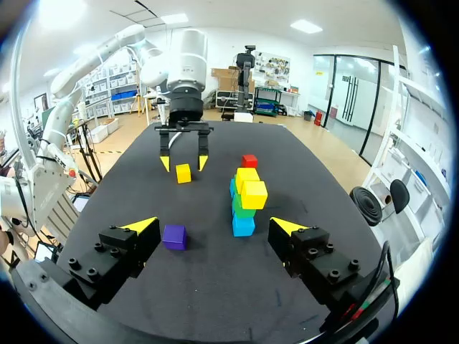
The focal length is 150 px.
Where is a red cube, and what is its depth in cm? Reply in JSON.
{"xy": [249, 160], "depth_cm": 37.7}
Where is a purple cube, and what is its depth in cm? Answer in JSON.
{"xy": [174, 236], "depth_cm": 19.3}
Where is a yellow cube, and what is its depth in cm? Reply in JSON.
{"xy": [254, 196], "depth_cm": 19.2}
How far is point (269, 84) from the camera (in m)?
3.881
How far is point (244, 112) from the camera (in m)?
2.588
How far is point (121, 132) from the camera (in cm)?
258.4
